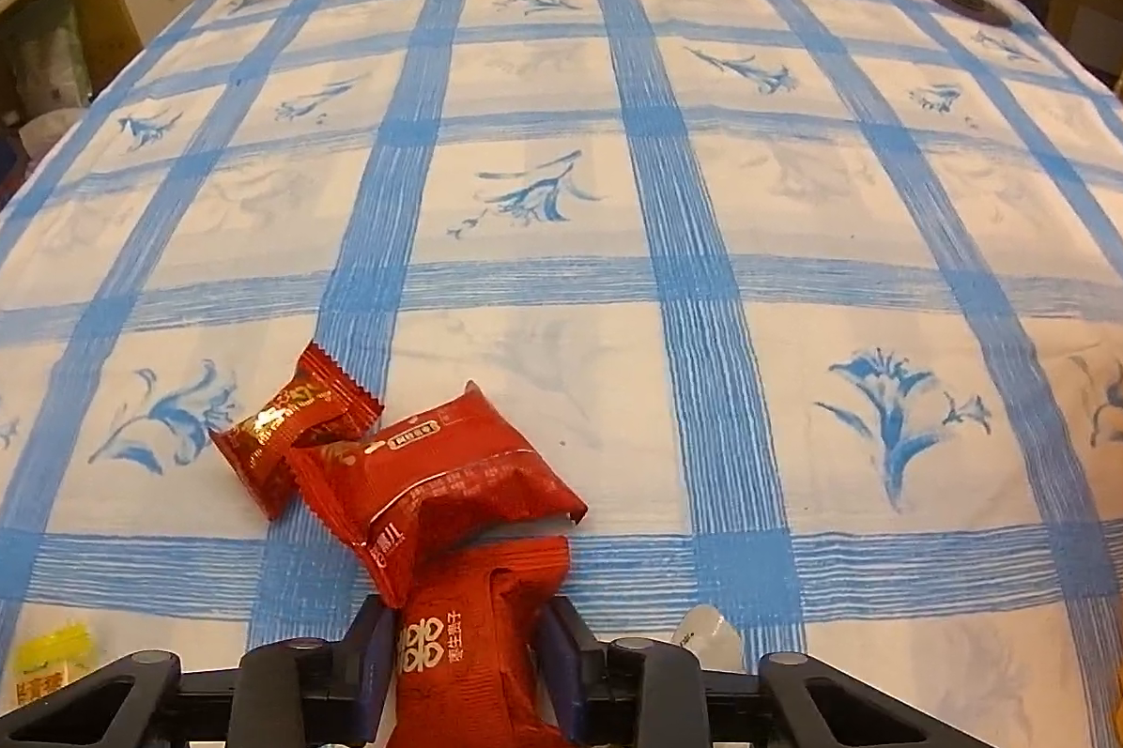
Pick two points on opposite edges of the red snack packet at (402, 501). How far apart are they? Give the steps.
True size ≈ 5.5 cm
Edge pixels: (334, 534), (527, 441)
Size in the image = √((527 - 334)² + (534 - 441)²) = 214 px
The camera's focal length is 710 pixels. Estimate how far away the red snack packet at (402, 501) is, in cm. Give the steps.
Depth = focal length · true size / size in the image = 710 · 5.5 / 214 = 18.2 cm
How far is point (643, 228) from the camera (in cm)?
25.2
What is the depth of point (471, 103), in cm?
32.2
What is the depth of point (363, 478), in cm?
17.0
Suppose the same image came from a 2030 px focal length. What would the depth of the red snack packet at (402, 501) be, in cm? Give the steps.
Depth = focal length · true size / size in the image = 2030 · 5.5 / 214 = 52.2 cm
